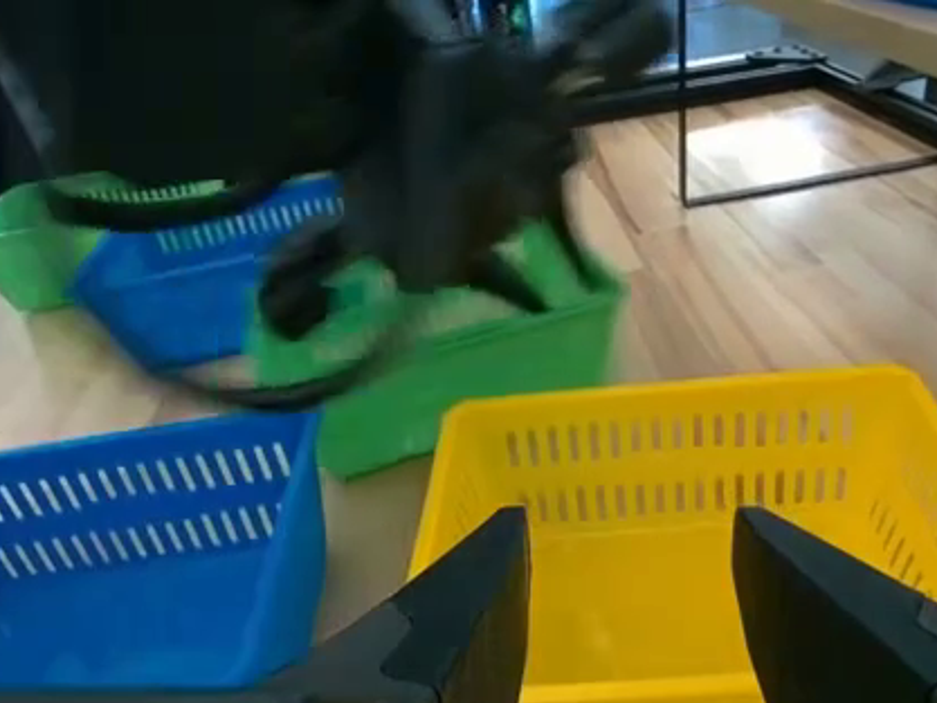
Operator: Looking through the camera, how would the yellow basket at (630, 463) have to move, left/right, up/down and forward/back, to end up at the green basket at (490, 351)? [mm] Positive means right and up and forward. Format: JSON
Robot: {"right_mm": -51, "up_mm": 41, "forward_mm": 27}
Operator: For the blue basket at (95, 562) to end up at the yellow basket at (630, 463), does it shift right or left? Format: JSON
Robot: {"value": "right"}
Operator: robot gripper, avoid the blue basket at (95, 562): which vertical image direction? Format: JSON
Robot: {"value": "up"}
